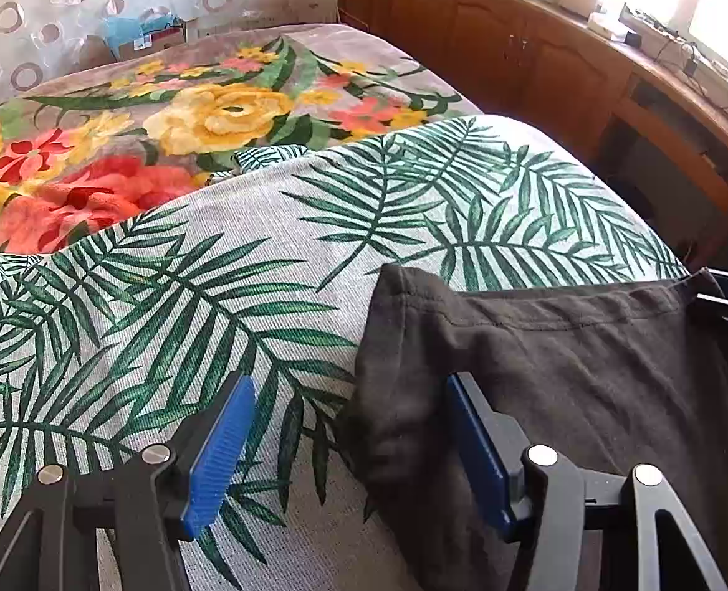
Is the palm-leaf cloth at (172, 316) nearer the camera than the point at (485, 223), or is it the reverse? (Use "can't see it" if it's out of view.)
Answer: The palm-leaf cloth at (172, 316).
